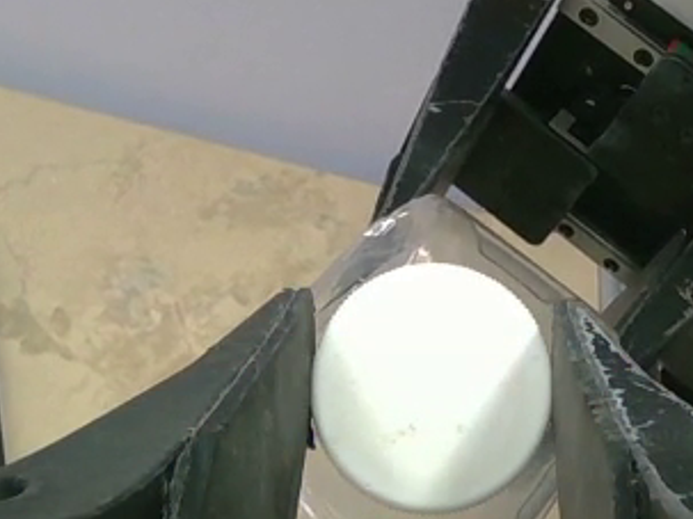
### how far away is the point at (188,156) from the camera in this shot
Use mm. A rough figure will do. Tell me briefly.
The depth of the point at (188,156) is 816 millimeters.

### The point at (591,115) and the point at (170,462): which is further from the camera? Use a full sentence.
Of the two, the point at (591,115) and the point at (170,462), the farther is the point at (591,115).

### Guess how far the point at (323,165) is from the lens. Use mm. A rough figure will do. Use a full sentence.
The distance between the lens and the point at (323,165) is 852 millimeters.

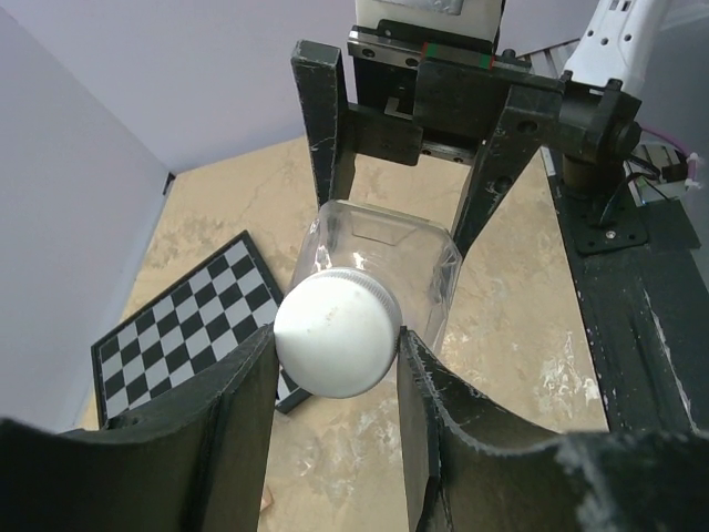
### how far away is the point at (240,376) from the camera in this shot
Use mm. A rough figure will do. Tell me briefly.
The depth of the point at (240,376) is 101 millimeters.

### The point at (435,29) and the point at (618,104): which is further from the camera? Use a full sentence.
Of the two, the point at (435,29) and the point at (618,104), the farther is the point at (618,104).

### Guess how far the point at (256,85) is from the lens. Use mm. A rough figure will do. Use a full sentence.
The distance between the lens and the point at (256,85) is 764 millimeters.

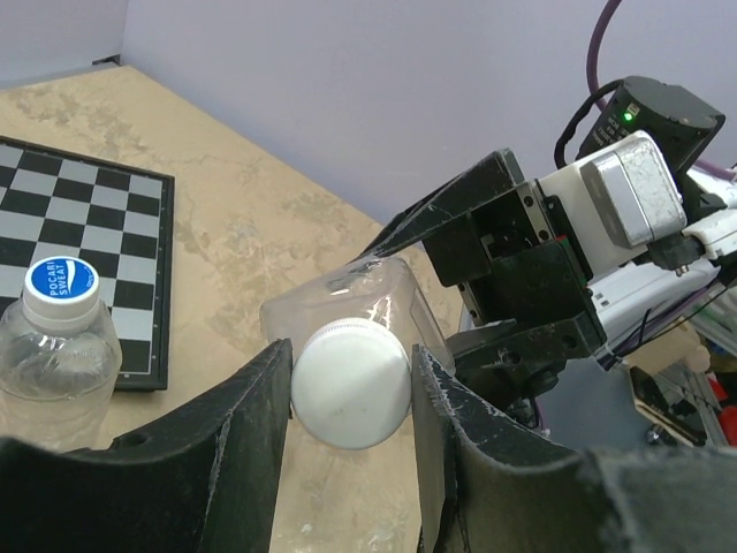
### how far away is the point at (691,356) from the camera in this shot
Use mm. A rough figure will do. Tell me briefly.
The depth of the point at (691,356) is 953 millimeters.

### The point at (198,84) and the point at (336,260): which is further from the camera? Use a full sentence.
Of the two, the point at (198,84) and the point at (336,260), the farther is the point at (198,84).

### Guess how far the point at (306,174) is from the lens. Use mm. A rough figure will do. Use a full sentence.
The distance between the lens and the point at (306,174) is 813 millimeters.

